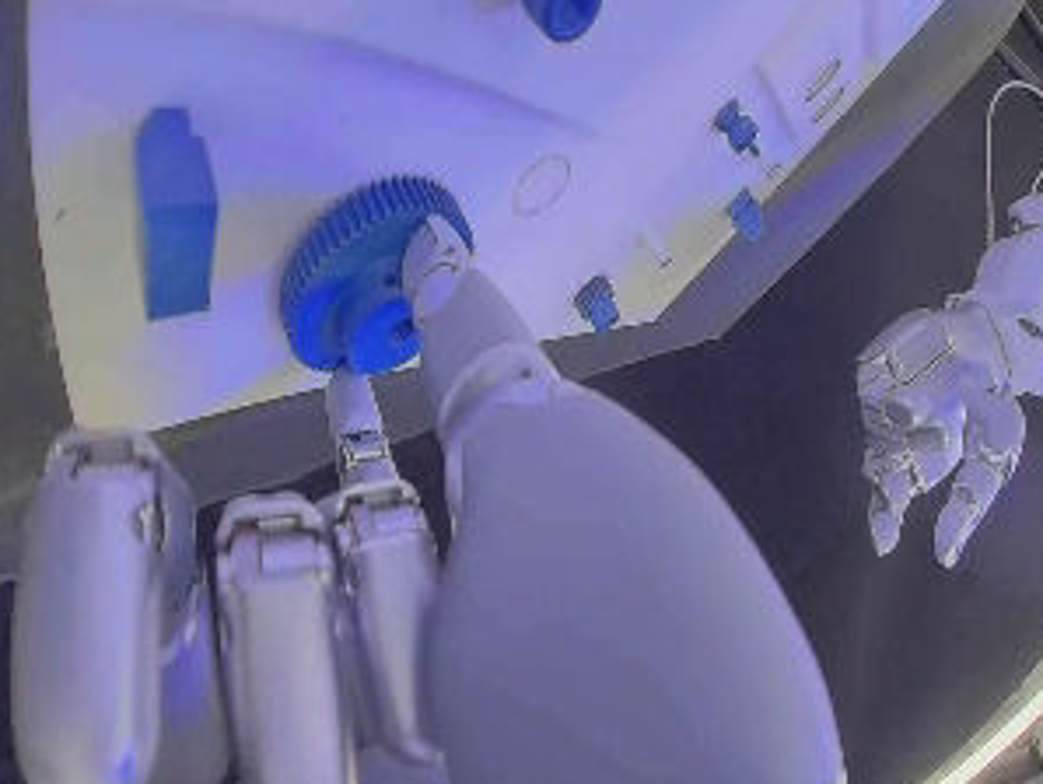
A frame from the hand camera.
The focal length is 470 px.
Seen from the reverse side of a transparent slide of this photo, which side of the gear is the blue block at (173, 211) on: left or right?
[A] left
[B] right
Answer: B
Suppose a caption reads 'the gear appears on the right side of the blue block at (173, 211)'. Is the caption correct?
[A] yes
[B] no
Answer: A
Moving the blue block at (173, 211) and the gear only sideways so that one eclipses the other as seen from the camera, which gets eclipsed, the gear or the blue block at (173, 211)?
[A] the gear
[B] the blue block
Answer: A
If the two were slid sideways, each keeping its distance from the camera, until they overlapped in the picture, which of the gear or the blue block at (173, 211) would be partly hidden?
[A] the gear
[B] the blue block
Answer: A
